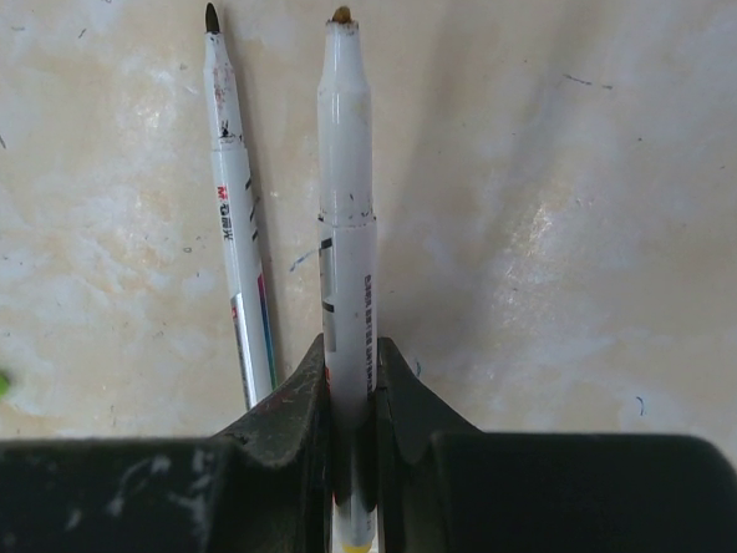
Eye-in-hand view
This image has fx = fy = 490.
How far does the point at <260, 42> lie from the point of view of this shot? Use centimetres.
Estimated at 12.9 cm.
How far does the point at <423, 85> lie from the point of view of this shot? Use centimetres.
Estimated at 12.6 cm.
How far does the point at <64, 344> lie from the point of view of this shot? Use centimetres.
Estimated at 17.0 cm.
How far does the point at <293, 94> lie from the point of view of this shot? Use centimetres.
Estimated at 13.2 cm.
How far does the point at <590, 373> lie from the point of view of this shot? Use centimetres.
Estimated at 14.5 cm.
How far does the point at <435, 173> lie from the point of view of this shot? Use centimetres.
Estimated at 13.3 cm.
